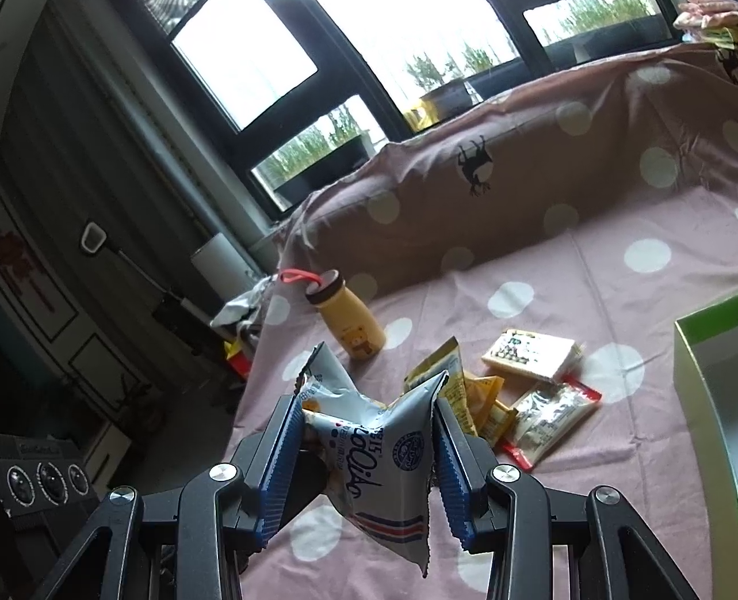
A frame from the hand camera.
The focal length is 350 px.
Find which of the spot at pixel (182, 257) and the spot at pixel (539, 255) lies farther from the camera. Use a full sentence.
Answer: Between the spot at pixel (182, 257) and the spot at pixel (539, 255), the object deeper in the scene is the spot at pixel (182, 257).
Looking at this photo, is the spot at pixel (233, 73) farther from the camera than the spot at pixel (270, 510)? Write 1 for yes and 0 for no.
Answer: 1
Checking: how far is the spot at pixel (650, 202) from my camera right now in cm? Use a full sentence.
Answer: From the look of it, the spot at pixel (650, 202) is 38.5cm from the camera.
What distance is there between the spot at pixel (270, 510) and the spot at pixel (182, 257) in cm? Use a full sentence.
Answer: Between the spot at pixel (270, 510) and the spot at pixel (182, 257), the distance is 154.0cm.
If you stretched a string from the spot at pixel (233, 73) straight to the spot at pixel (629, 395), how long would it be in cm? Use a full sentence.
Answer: The spot at pixel (629, 395) lies at a distance from the spot at pixel (233, 73) of about 155.2cm.
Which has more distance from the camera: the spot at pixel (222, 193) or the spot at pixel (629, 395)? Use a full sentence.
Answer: Of the spot at pixel (629, 395) and the spot at pixel (222, 193), the camera is farther from the spot at pixel (222, 193).
